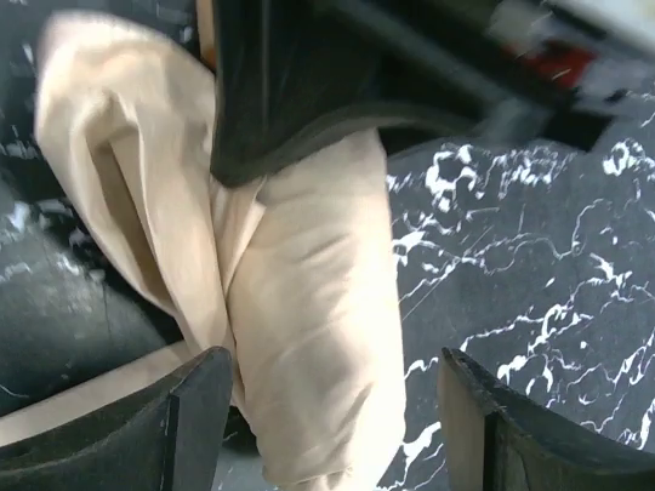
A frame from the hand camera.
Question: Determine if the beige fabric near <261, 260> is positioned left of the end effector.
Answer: Yes

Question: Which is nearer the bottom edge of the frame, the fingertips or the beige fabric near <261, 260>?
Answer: The fingertips.

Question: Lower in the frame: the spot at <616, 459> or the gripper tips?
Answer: The spot at <616, 459>.

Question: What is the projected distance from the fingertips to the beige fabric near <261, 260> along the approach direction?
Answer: 0.016 m.

